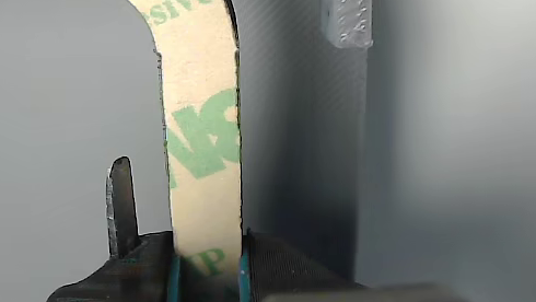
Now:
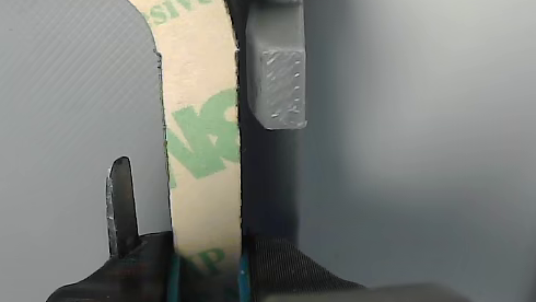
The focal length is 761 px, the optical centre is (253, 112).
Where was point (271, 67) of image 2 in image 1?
out of view
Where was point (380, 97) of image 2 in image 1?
[436, 58]
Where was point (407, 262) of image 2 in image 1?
[459, 222]
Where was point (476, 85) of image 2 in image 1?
[524, 50]
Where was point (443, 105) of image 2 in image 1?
[494, 68]
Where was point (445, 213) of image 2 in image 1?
[496, 174]
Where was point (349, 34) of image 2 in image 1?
out of view
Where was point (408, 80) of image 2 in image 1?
[462, 42]
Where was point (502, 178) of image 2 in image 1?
out of view
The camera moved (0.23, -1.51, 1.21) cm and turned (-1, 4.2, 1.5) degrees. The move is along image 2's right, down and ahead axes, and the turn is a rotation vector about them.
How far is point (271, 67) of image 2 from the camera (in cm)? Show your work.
Same point in image 1: out of view, so can't triangulate
Depth ≈ 10.5 cm
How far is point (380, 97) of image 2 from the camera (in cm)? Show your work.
Same point in image 1: (436, 58)
Lens distortion: too large to triangulate
Depth ≈ 18.4 cm
